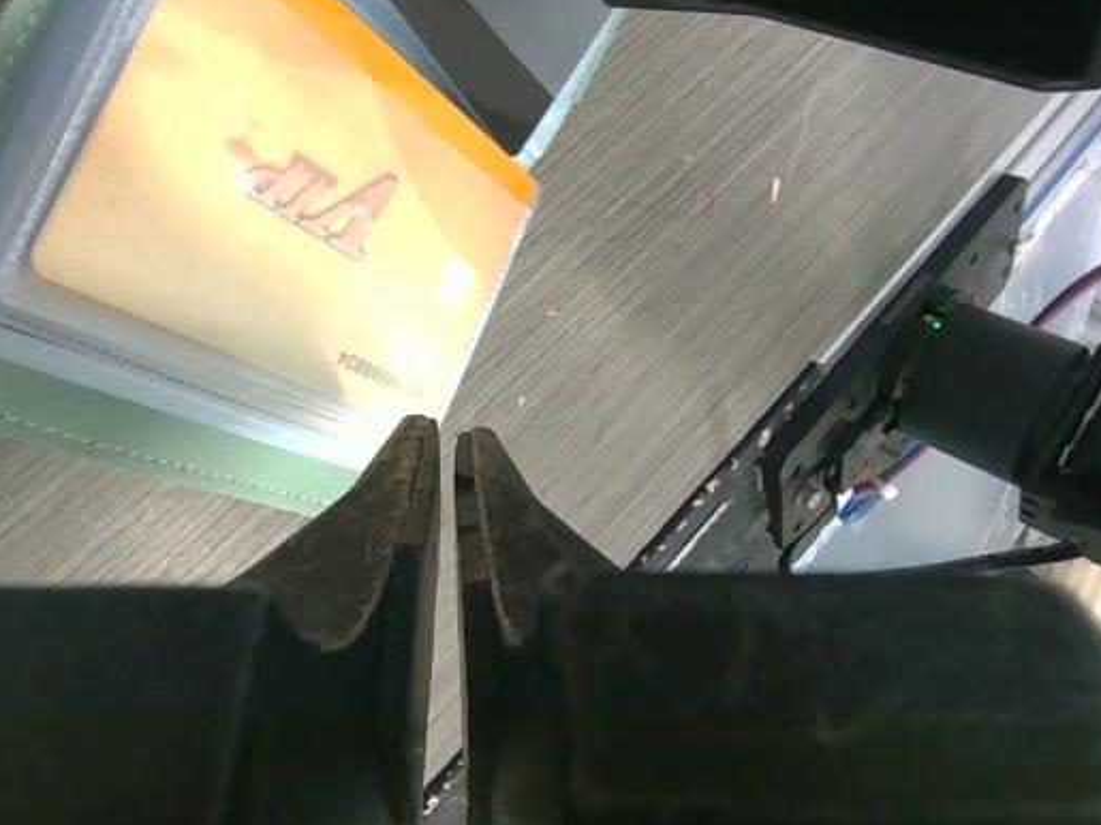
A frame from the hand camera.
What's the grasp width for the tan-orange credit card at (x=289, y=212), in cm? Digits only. 5.3
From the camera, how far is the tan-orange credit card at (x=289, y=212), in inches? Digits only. 5.5
